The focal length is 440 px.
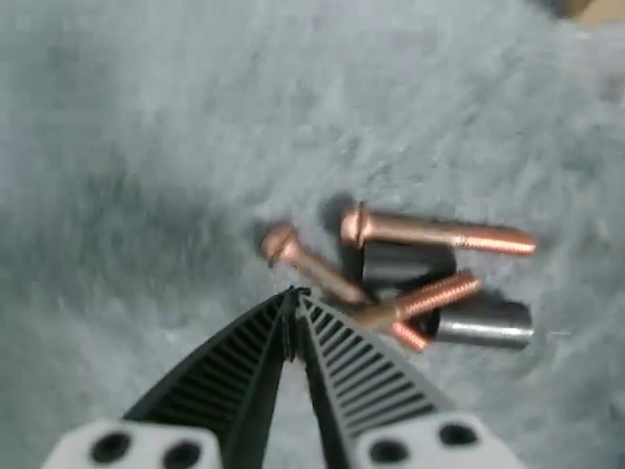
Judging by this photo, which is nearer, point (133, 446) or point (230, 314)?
point (133, 446)

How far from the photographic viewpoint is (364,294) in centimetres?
17.4

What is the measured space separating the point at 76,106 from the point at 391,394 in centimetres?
18.8

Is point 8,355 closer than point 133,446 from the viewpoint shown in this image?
No

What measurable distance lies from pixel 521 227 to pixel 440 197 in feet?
0.110

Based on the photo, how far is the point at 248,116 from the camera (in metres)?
0.192

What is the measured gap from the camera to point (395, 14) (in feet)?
0.627

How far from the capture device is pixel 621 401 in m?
0.167

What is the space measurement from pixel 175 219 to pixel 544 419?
0.168 m

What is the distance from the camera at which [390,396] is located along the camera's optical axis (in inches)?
3.44

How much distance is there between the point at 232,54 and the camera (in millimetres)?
196

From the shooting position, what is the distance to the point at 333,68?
0.626 feet

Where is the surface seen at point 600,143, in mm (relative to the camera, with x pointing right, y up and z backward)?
(115, 36, -178)

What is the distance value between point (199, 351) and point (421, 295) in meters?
0.091

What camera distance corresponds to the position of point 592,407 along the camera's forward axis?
0.551 feet

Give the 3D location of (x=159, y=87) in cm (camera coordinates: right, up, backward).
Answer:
(-6.8, 6.5, -19.7)

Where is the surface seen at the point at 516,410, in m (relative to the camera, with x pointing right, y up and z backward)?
(0.078, -0.068, -0.170)

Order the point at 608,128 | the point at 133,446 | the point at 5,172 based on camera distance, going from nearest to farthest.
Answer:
the point at 133,446, the point at 608,128, the point at 5,172

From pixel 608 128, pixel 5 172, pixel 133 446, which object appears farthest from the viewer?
pixel 5 172

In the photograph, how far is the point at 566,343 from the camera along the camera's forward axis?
0.171 m

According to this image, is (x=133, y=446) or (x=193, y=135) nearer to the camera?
(x=133, y=446)

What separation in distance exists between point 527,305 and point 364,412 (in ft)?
0.382

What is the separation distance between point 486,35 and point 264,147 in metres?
0.105
